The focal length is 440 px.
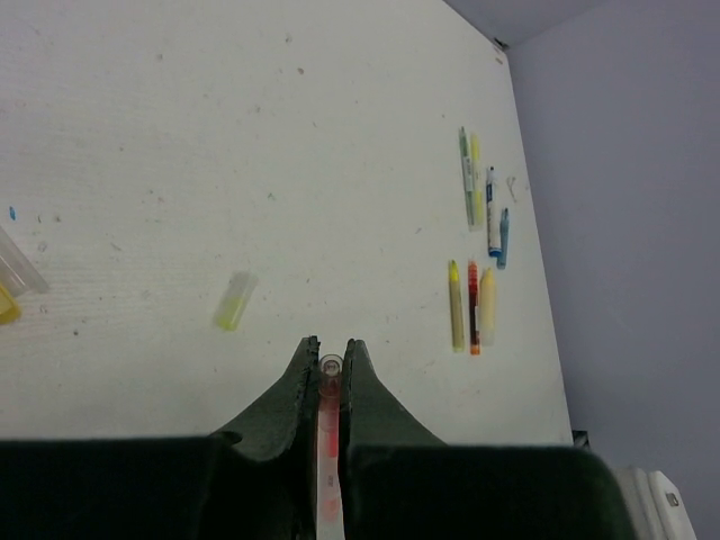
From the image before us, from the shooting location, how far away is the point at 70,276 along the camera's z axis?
22.2cm

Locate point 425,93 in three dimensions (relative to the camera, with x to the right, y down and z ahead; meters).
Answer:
(0.072, -0.220, 0.536)

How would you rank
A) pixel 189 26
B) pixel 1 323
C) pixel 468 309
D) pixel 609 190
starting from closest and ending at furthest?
1. pixel 1 323
2. pixel 189 26
3. pixel 468 309
4. pixel 609 190

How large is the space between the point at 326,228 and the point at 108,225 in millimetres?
169

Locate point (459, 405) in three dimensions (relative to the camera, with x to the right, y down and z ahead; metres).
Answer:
(0.102, 0.146, 0.484)

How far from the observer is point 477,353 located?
525 millimetres

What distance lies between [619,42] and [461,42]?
290 mm

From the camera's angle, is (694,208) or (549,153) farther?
(549,153)

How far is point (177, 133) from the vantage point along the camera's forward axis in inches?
10.97

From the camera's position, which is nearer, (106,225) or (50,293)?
(50,293)

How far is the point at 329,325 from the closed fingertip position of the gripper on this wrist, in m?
0.208

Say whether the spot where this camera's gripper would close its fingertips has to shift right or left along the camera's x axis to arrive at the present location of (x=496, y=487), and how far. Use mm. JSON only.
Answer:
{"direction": "right", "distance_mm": 18}

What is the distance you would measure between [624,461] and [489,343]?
419 millimetres

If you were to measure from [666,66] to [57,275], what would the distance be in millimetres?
841

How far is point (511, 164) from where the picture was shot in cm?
72.2

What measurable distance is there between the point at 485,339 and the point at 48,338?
0.444m

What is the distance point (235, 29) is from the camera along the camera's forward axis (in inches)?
12.91

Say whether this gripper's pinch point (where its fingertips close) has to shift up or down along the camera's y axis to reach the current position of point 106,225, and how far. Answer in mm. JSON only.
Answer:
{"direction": "up", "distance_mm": 51}

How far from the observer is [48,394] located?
208mm

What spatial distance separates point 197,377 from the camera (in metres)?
0.265

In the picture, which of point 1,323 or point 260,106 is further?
point 260,106

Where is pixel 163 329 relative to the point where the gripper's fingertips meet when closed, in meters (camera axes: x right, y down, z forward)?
(-0.110, 0.008, 0.105)

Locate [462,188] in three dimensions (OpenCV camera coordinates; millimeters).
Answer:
(125, -111, 573)

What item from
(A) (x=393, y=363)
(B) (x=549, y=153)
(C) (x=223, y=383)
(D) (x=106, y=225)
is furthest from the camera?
(B) (x=549, y=153)

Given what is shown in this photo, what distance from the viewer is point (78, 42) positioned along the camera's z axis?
9.52 inches

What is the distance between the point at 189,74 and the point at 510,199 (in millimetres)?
530

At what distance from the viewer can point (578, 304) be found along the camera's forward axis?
77.6 cm
